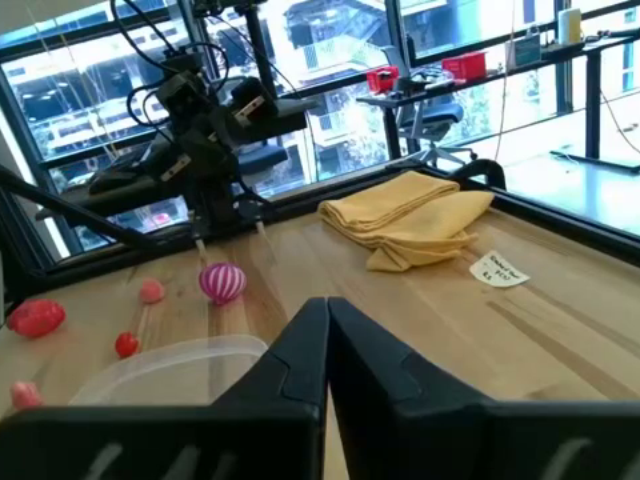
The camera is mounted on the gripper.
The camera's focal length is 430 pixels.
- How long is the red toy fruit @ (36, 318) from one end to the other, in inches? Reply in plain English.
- In the real world, the longest dimension of the red toy fruit @ (36, 318) is about 2.7 inches.
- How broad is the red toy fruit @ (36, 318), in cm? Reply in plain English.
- Measured across, the red toy fruit @ (36, 318) comes to 4.8 centimeters.
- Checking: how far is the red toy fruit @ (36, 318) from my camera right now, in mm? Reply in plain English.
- The z-distance from the camera to the red toy fruit @ (36, 318) is 555 millimeters.
